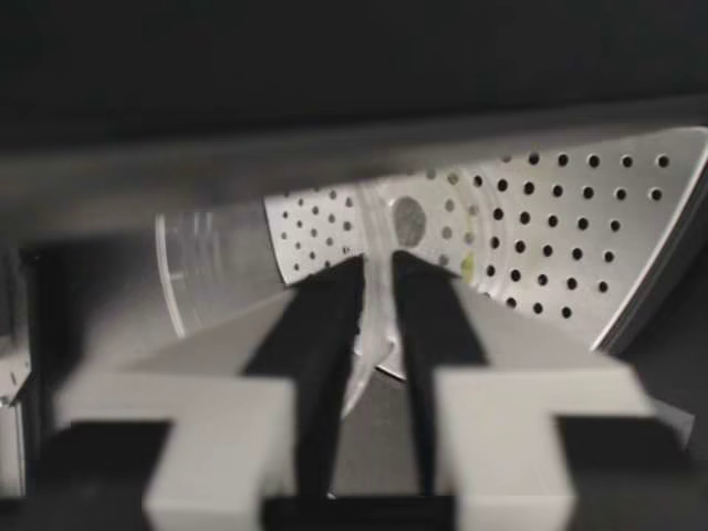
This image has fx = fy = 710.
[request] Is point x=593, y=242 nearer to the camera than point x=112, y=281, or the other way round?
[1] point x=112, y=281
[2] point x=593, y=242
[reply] [2] point x=593, y=242
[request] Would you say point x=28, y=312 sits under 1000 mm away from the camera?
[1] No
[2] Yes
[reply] [2] Yes
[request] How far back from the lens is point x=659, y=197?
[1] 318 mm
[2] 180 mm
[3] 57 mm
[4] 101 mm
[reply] [2] 180 mm
